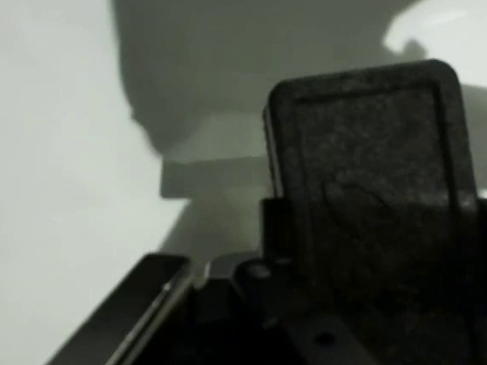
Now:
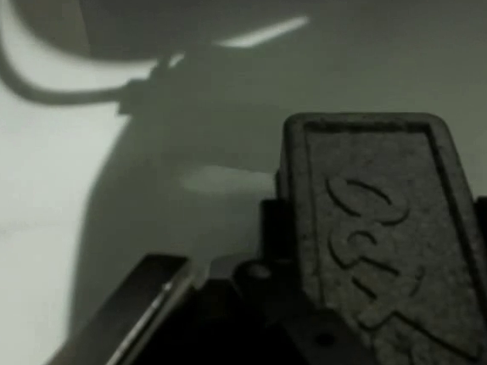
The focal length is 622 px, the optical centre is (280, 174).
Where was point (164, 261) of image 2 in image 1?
on the gripper
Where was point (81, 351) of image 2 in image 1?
on the gripper
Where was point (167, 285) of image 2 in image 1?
on the gripper
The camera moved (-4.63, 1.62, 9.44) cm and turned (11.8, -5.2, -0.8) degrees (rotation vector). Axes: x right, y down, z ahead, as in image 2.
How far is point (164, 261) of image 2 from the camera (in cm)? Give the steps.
In image 1: it moves with the camera, so can't triangulate
Estimated depth: about 12.3 cm
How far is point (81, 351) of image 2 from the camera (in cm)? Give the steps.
In image 1: it moves with the camera, so can't triangulate
Estimated depth: about 9.8 cm
